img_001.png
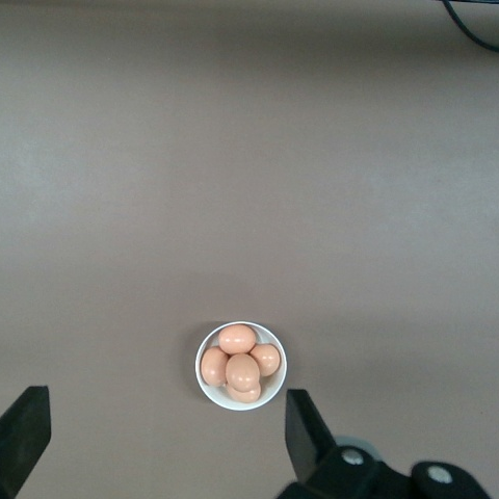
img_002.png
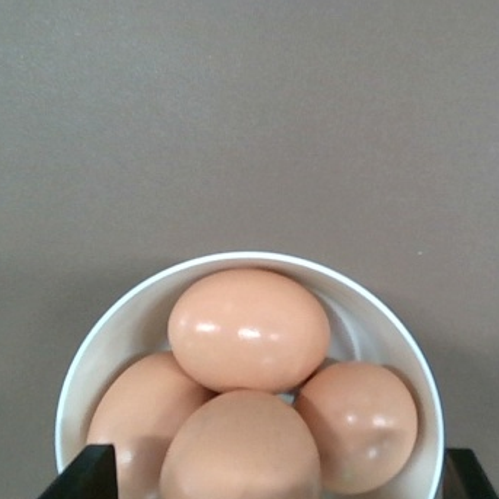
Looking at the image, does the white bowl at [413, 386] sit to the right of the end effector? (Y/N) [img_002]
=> Y
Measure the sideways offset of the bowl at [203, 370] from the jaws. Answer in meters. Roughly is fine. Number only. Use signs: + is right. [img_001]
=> 0.02
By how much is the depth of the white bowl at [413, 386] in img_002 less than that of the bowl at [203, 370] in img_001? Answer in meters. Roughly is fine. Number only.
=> 0.35
